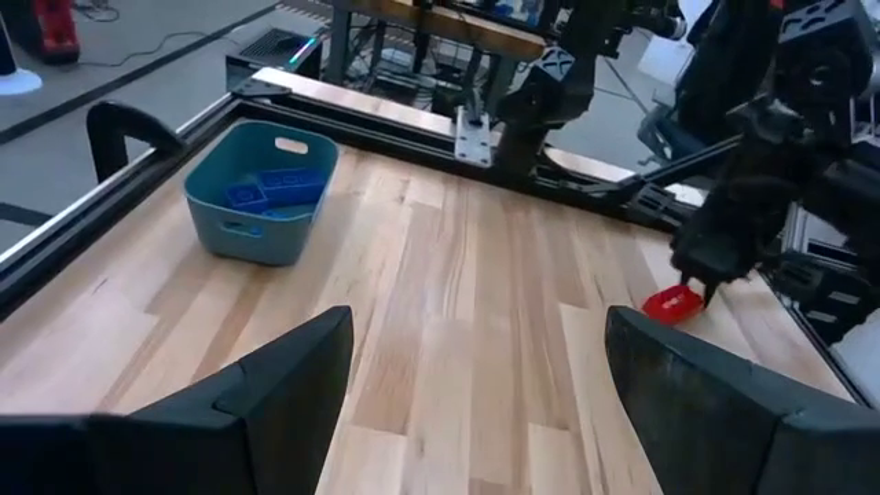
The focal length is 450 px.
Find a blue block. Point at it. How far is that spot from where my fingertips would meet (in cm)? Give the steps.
Where the fingertips would meet: at (484, 329), depth ~ 11.0 cm
Blue block: at (292, 186), depth ~ 43.5 cm
Ahead = object depth - fingertip depth = 43.5 - 11.0 = 32.5 cm
Right of the fingertips ~ -15.7 cm
Down from the fingertips ~ -8.3 cm
Total distance = sqrt(ahead**2 + right**2 + down**2) = sqrt(32.5**2 + (-15.7)**2 + (-8.3)**2) = 37.0 cm
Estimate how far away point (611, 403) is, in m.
0.37
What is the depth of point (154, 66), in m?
2.39
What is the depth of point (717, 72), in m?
2.02
